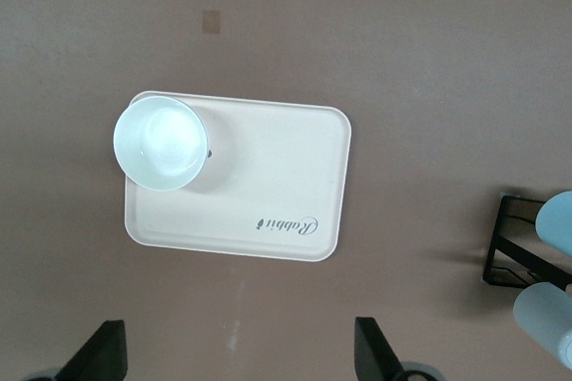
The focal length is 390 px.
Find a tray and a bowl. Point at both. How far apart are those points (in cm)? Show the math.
Tray: at (274, 176), depth ≈ 54.5 cm
Bowl: at (161, 143), depth ≈ 52.7 cm
Gap in the image plane ≈ 16.0 cm
Depth gap = 54.5 - 52.7 = 1.8 cm
Distance = sqrt(gap in the image plane^2 + depth gap^2) = sqrt(16.0^2 + 1.8^2) = 16.1 cm
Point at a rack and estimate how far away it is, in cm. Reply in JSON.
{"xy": [512, 246], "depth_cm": 50.7}
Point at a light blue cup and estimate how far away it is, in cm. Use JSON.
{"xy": [563, 219], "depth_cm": 43.3}
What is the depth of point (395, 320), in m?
0.578
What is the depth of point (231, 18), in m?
0.510
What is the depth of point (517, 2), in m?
0.495
